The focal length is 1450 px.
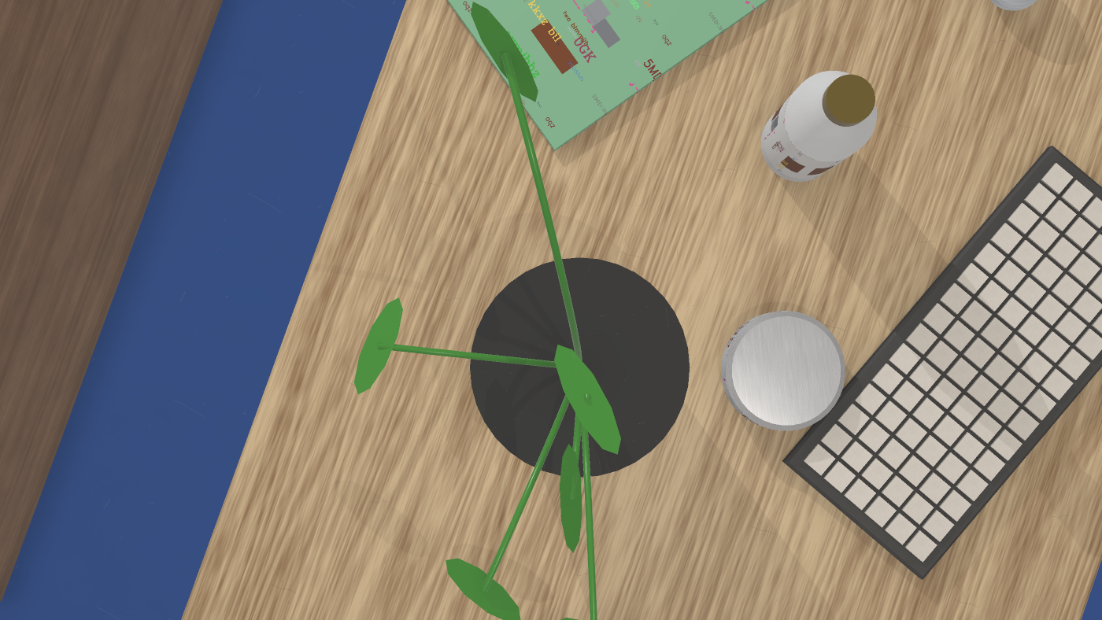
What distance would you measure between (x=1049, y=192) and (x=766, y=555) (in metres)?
0.33

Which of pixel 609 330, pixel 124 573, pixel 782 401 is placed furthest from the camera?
pixel 124 573

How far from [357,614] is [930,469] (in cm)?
42.6

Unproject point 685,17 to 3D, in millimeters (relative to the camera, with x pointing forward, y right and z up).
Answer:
(1058, 98, 213)

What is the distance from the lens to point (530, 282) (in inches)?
36.76

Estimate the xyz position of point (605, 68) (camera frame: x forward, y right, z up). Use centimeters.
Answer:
(105.6, 4.0, 17.6)

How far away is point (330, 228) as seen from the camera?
41.81 inches

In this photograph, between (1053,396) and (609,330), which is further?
(1053,396)

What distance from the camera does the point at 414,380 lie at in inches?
41.66

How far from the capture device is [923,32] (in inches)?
42.02

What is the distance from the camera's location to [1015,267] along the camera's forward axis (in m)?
1.04

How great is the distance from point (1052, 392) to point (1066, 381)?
0.041 ft

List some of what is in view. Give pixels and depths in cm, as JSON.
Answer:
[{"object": "can", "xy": [783, 370], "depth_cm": 102.4}, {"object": "bottle", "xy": [819, 125], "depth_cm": 91.3}]

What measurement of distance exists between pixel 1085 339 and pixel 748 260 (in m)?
0.25

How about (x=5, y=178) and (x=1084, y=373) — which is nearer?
(x=1084, y=373)

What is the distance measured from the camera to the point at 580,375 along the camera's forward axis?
0.71m

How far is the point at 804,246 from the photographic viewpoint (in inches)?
41.80

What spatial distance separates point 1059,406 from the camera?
1044 millimetres
